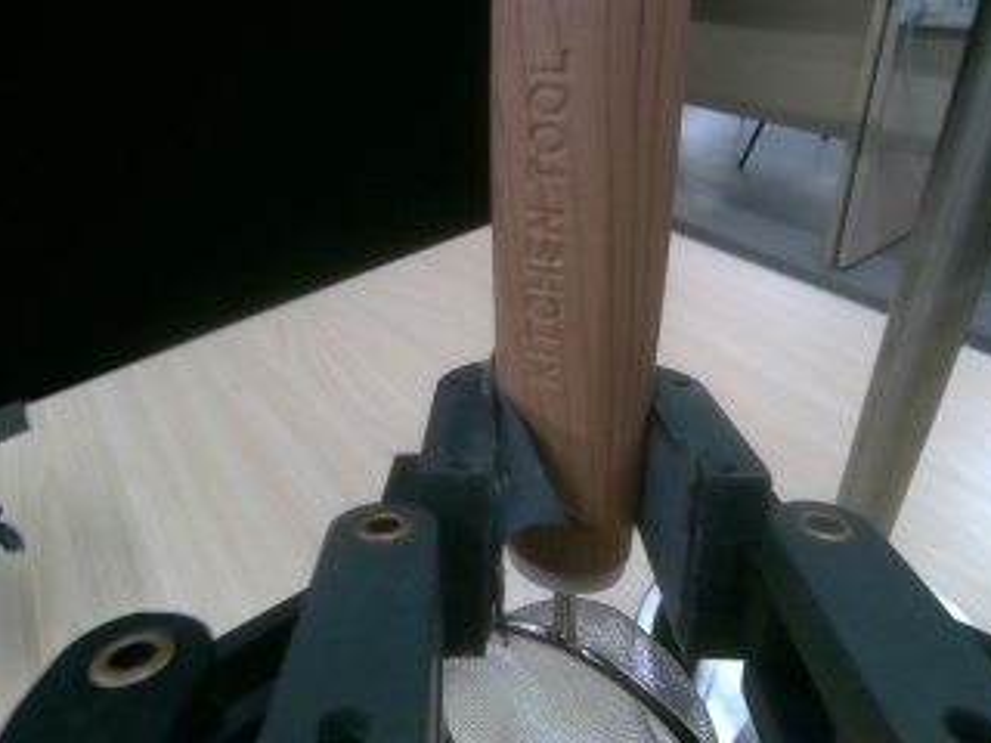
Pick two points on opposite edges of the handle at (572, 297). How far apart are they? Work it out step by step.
Actual size ~ 2.0 cm
Edge pixels: (497, 297), (661, 297)
Size in the image = 661 - 497 = 164 px
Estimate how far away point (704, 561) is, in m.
0.08
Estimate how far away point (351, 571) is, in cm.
6.2
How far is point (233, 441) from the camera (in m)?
0.43
